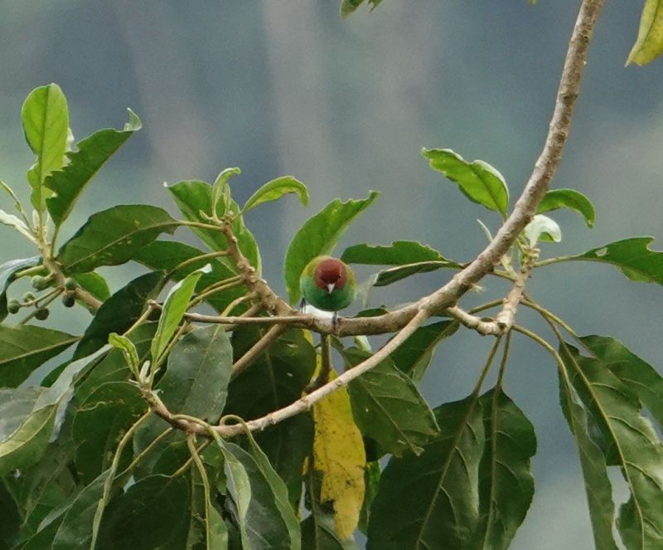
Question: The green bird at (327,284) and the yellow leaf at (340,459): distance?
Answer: Roughly 0.5 ft.

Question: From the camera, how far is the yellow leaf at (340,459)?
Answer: The yellow leaf at (340,459) sits about 4.1 ft away.

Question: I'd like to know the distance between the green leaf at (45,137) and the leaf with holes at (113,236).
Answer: Straight line: 0.4 ft.

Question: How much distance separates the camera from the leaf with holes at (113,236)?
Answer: Maybe 4.2 ft.

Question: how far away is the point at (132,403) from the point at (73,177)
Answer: Around 0.7 ft.

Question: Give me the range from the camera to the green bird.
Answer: Around 4.1 ft.

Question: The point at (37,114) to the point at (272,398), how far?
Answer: Around 1.0 ft, point to point.

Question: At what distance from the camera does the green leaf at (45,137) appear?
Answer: The green leaf at (45,137) sits about 4.4 ft away.

